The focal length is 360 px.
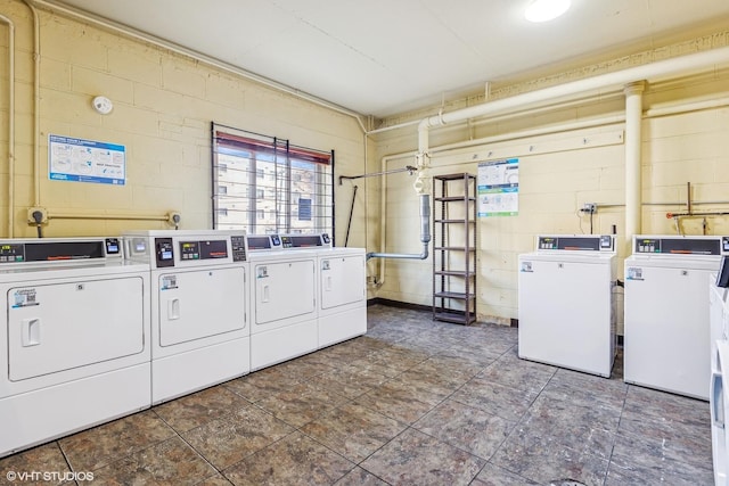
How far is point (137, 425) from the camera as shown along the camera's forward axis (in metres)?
2.23

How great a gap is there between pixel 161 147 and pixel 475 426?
3376mm

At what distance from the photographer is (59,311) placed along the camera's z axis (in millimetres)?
2090

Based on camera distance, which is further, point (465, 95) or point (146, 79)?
point (465, 95)

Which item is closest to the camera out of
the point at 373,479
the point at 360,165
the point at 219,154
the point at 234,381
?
the point at 373,479

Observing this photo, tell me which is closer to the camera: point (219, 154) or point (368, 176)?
point (219, 154)

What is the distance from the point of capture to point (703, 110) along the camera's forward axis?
3234 mm

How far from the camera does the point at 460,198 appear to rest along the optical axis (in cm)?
452

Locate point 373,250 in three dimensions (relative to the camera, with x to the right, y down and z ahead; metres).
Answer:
(0.13, 0.12, 5.58)

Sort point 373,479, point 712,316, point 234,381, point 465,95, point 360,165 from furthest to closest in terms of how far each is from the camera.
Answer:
point 360,165, point 465,95, point 234,381, point 712,316, point 373,479

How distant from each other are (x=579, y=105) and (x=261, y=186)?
11.6ft

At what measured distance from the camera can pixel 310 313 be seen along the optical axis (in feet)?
11.5

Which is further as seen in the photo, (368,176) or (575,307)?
(368,176)

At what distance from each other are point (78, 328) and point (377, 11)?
299 centimetres

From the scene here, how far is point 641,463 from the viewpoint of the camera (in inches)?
72.2

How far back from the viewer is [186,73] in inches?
136

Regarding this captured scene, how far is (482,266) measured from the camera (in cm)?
460

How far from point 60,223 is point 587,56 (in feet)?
15.9

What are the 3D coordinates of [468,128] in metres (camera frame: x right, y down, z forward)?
(1.32, -1.46, 4.62)

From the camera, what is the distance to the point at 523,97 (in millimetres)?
3756

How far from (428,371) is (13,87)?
3737 millimetres

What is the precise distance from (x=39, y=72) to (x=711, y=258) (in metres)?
5.07

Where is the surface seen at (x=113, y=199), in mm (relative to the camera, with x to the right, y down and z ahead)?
(-2082, -359, 3023)
